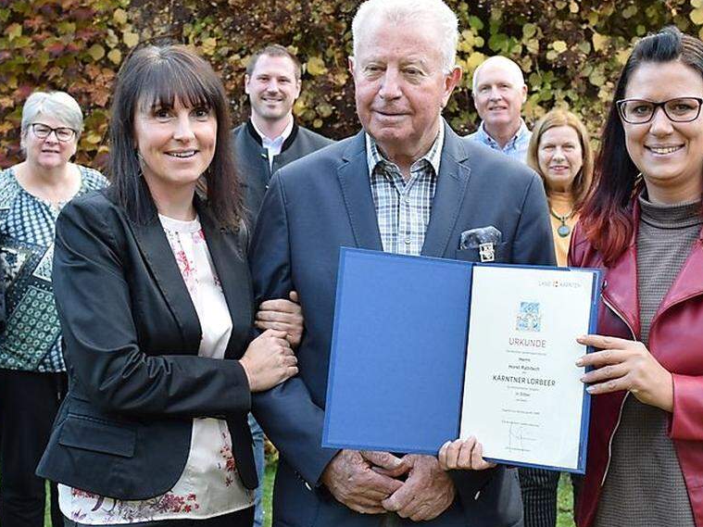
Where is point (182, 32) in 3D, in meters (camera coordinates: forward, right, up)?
(7.89, -1.30, 1.77)

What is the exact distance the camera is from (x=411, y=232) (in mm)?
2587

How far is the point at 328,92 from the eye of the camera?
24.3 ft

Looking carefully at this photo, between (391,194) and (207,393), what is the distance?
690 mm

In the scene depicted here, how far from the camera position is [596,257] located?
2.44 metres

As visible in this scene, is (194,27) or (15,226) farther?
(194,27)

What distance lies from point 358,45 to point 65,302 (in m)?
0.98

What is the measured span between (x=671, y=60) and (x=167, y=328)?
4.57 feet

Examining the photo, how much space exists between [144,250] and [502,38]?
18.2 feet

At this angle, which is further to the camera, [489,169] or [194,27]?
[194,27]

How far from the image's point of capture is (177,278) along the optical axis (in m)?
2.65

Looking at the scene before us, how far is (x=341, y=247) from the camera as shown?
7.80ft

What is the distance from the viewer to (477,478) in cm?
247

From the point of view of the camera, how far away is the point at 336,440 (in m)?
2.32

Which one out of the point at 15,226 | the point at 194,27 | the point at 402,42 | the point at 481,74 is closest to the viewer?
the point at 402,42

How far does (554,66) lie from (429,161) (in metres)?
5.30

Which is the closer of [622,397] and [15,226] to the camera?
[622,397]

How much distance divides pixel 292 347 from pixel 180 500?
1.61 feet

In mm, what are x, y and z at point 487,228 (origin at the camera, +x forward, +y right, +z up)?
(2520, 339, 88)

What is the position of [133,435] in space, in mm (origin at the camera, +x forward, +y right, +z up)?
(2581, -548, -435)

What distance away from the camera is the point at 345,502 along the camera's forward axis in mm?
2476

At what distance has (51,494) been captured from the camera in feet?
15.8

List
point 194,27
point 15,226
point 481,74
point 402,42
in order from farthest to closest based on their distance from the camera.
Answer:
point 194,27, point 481,74, point 15,226, point 402,42
